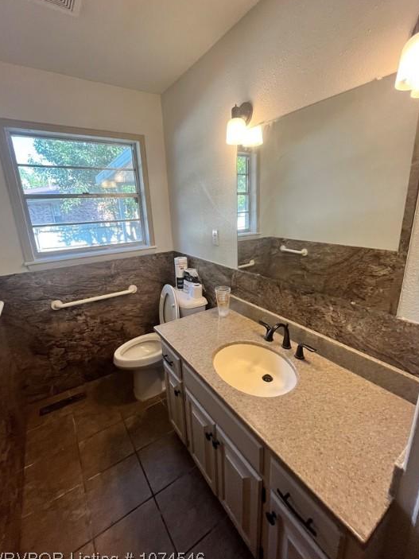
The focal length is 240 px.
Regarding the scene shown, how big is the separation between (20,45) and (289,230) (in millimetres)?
1854

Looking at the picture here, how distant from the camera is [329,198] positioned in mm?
1045

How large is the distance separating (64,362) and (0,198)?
53.1 inches

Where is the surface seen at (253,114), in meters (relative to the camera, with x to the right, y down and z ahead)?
(0.24, -0.90, 1.27)

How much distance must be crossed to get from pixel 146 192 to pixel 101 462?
204cm

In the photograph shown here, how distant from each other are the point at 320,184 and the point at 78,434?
2.23 metres

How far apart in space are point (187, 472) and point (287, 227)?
1.56 meters

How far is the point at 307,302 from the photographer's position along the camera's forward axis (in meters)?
1.17

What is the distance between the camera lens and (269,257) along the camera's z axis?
136 centimetres

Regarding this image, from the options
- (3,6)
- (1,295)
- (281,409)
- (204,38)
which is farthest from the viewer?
(1,295)

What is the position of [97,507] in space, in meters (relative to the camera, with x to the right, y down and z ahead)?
(-0.61, 1.23, 1.34)

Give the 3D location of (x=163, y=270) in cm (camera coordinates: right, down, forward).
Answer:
(-46, -10, 236)

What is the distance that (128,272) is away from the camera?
2182mm

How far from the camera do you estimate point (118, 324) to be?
2.25m

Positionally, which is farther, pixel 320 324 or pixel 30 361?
pixel 30 361

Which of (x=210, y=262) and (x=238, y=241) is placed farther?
(x=210, y=262)

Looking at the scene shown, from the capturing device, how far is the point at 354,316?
995mm

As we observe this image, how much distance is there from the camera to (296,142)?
1.12 meters

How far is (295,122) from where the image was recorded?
1095 mm

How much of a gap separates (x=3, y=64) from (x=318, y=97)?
191 centimetres

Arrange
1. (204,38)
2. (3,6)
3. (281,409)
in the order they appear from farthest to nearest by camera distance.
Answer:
(204,38)
(3,6)
(281,409)

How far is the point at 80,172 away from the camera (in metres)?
1.95

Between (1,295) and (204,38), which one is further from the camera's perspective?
(1,295)
